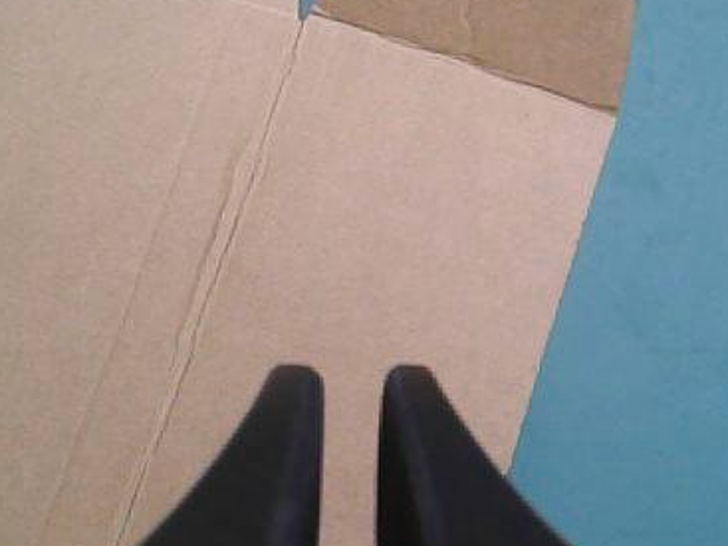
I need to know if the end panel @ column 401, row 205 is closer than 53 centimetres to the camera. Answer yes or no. Yes.
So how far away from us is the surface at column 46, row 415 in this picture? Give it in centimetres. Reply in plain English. The surface at column 46, row 415 has a depth from the camera of 29.2 centimetres.
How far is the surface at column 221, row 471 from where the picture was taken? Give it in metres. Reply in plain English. Relative to the camera, the surface at column 221, row 471 sits at a depth of 0.093 metres.
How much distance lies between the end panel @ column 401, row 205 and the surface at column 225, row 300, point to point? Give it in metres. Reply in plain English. The segment joining the end panel @ column 401, row 205 and the surface at column 225, row 300 has a length of 0.060 metres.
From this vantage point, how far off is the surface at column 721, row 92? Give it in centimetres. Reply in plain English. The surface at column 721, row 92 appears at a camera distance of 29.5 centimetres.
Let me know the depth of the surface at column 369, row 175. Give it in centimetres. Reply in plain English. The surface at column 369, row 175 appears at a camera distance of 29.5 centimetres.
